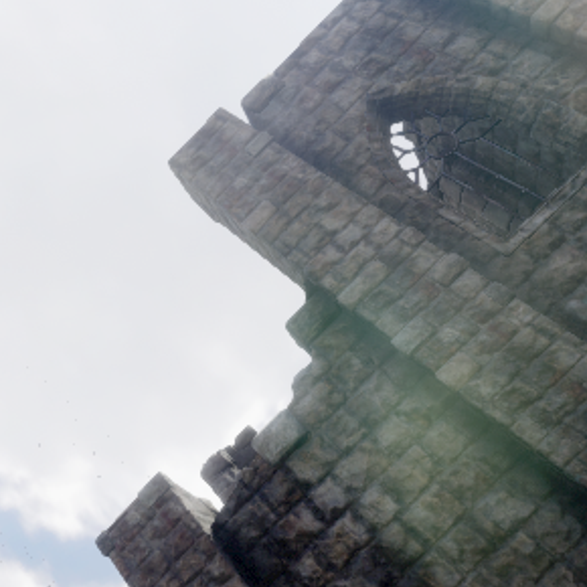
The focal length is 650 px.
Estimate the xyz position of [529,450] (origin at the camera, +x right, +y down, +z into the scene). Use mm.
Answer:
(2575, 1816, 7936)

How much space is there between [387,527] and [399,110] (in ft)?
20.8

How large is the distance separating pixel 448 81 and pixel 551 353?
4.56 meters

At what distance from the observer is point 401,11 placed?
37.2 feet

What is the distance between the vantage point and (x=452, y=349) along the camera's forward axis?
8369mm

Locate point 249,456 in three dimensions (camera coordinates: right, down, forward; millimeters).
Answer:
(-1367, 4912, 19213)

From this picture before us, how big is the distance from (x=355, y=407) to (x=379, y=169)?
3.63m

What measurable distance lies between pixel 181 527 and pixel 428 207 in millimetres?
5531

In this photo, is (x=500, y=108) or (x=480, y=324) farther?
(x=500, y=108)

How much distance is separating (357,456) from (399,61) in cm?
619

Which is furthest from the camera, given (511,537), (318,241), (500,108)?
(500,108)

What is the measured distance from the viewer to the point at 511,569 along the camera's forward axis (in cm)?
755

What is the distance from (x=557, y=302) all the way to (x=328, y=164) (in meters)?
3.78

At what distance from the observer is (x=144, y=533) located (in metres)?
8.36

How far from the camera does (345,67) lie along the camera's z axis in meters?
11.2

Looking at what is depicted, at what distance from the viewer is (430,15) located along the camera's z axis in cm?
1114

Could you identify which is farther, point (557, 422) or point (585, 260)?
point (585, 260)

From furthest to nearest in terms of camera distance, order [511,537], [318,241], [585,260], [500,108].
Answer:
[500,108]
[318,241]
[585,260]
[511,537]

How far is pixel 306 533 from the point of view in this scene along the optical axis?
815cm

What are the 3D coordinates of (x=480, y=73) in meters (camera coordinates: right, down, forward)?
(2.55, -3.11, 10.42)

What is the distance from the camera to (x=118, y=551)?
8.34 metres

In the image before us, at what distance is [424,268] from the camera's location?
8925mm

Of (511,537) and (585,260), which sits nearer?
(511,537)
